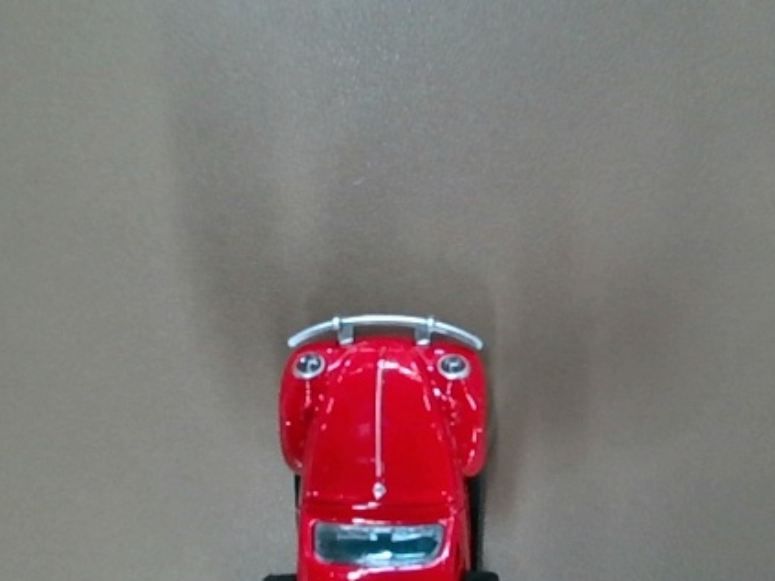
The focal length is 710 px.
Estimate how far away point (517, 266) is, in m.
0.149
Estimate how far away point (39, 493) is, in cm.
16.5
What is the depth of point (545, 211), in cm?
14.6
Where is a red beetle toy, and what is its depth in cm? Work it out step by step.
Pixel: (380, 405)
Endpoints: (299, 541), (473, 541)
Span in the image = 473 - 299 = 174 px
Physical span ~ 3.6 cm
Depth = focal length * physical span / span in the image = 710 * 3.6 / 174 = 14.7 cm
